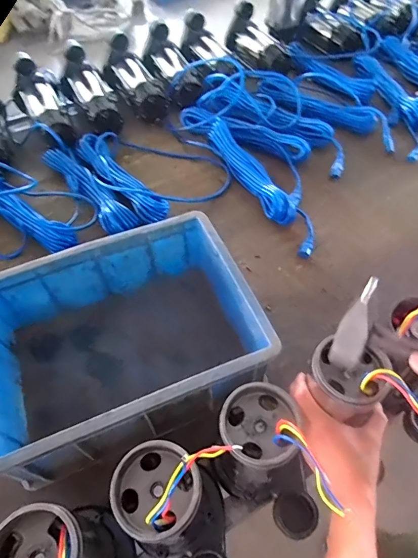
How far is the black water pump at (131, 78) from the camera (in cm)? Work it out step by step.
Edge pixels: (110, 40), (165, 117)
True size ≈ 26.6 cm
Size in pixels = √((165 - 110)² + (117 - 40)²) = 95 px
Focal length ≈ 390 px
Depth = focal length × true size / size in pixels = 390 × 26.6 / 95 = 109.2 cm
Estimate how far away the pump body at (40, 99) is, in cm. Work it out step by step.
Edge pixels: (17, 52), (73, 145)
True size ≈ 28.4 cm
Size in pixels = √((73 - 17)² + (145 - 52)²) = 109 px
Depth = focal length × true size / size in pixels = 390 × 28.4 / 109 = 101.6 cm
